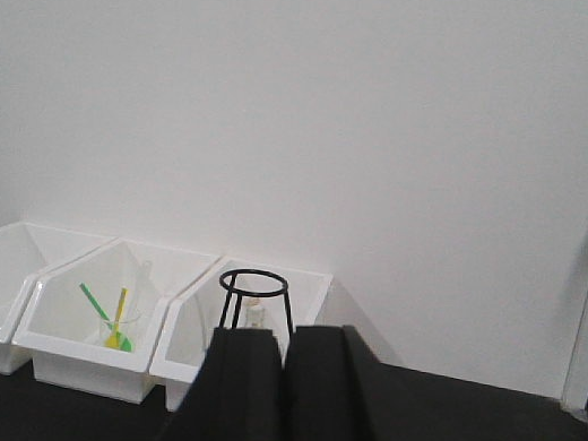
> Distance of the point at [175, 153] from camera < 180 centimeters? Reply YES or NO.
YES
> How much farther from the camera is the point at [126, 164] than the point at [34, 365] in centimetres? Answer in a sentence.
It's 16.0 centimeters farther away.
> What depth would a depth sensor at the camera report for the point at [477, 339] in centimetres? Tell me briefly.
About 73.9 centimeters.
> If you measured straight from the point at [175, 153] to the point at [541, 112] with a ruler, what would you get in centimetres? Tell me briefly.
Approximately 46.2 centimeters.
> depth from camera for the point at [175, 25]
(Unit: centimetres) Tell me briefly.
Depth: 72.4 centimeters.
